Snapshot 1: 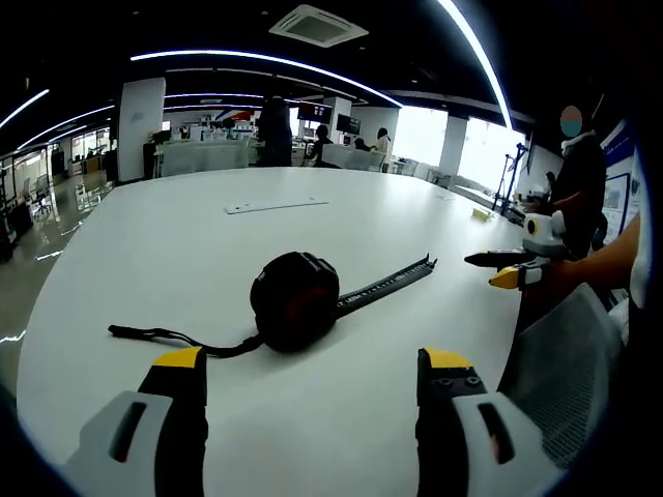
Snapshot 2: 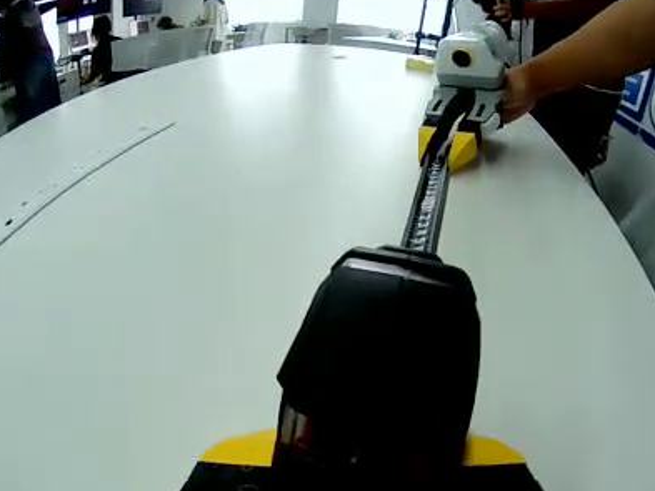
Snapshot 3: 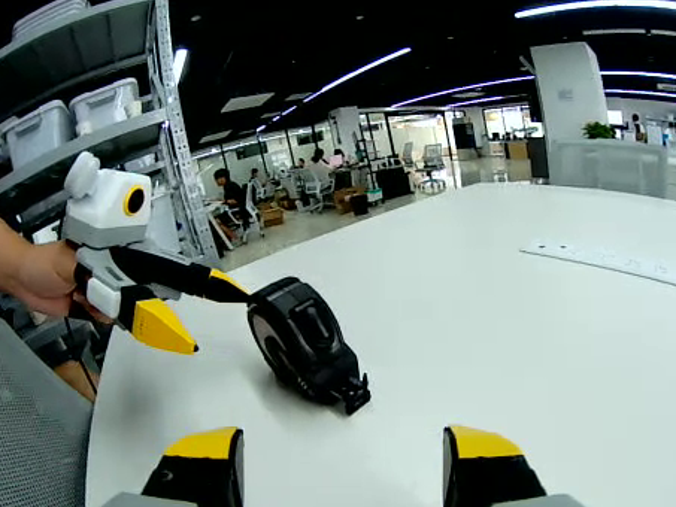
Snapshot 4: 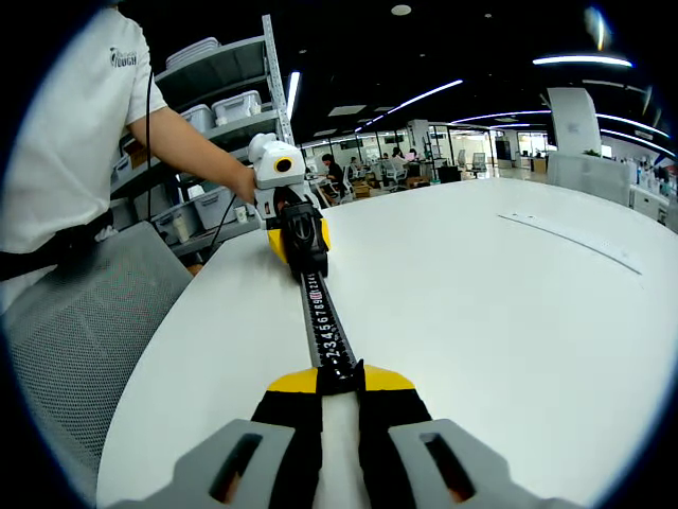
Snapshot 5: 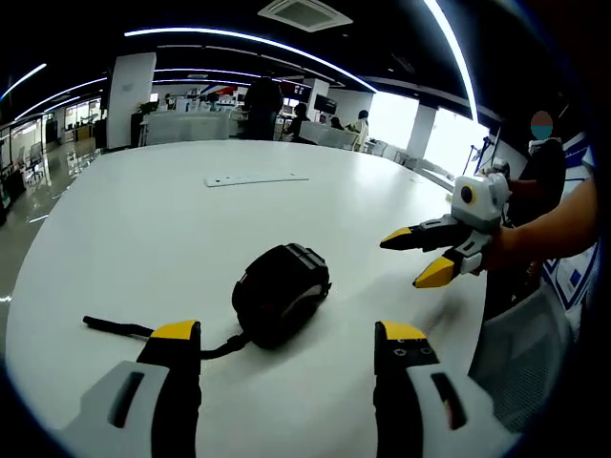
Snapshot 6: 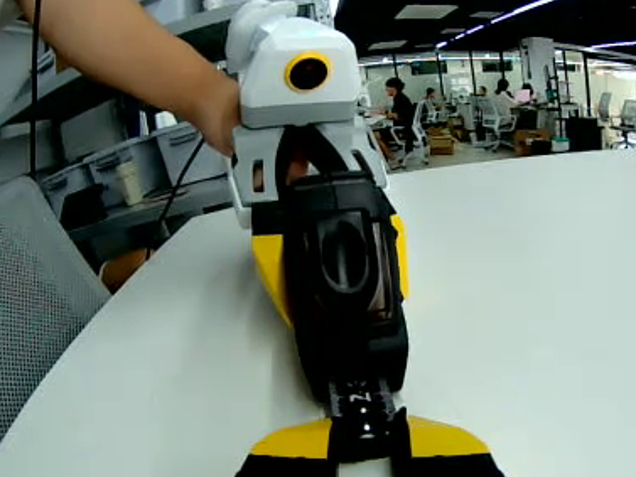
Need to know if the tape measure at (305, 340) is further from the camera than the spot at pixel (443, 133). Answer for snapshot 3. No.
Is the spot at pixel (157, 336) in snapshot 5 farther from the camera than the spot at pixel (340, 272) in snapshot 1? No.
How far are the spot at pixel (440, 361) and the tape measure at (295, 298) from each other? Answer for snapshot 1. ~12.4 centimetres.
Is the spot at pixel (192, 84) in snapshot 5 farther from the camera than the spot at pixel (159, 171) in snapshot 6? Yes.
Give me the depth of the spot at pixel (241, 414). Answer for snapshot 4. ~10.6 centimetres.
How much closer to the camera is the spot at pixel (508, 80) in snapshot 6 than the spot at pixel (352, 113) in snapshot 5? 81.8 centimetres.
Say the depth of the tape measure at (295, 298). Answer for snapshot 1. ~17.6 centimetres.
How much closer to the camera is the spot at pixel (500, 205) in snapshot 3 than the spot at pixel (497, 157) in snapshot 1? 277.7 centimetres.
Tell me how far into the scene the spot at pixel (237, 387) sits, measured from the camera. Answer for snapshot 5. ~12.3 centimetres.
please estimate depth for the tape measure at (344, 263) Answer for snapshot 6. ~12.7 centimetres.
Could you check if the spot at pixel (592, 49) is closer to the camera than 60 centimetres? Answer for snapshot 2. Yes.
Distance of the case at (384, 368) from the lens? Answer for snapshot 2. ~6.8 centimetres.
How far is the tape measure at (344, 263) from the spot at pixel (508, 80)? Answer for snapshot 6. ~616.8 centimetres.
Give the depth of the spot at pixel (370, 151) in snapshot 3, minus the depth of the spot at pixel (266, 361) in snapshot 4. 515.9 centimetres.
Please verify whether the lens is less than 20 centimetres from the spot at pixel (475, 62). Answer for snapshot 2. No.
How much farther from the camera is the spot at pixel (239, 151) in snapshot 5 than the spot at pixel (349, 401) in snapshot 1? 58.6 centimetres.
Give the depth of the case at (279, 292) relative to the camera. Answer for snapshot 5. ~13.9 centimetres.
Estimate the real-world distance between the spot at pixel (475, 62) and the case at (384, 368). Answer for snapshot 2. ~38.1 centimetres.
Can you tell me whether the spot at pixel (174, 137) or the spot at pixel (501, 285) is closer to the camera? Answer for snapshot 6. The spot at pixel (501, 285).
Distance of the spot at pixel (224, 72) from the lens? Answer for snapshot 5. ~443.1 centimetres.
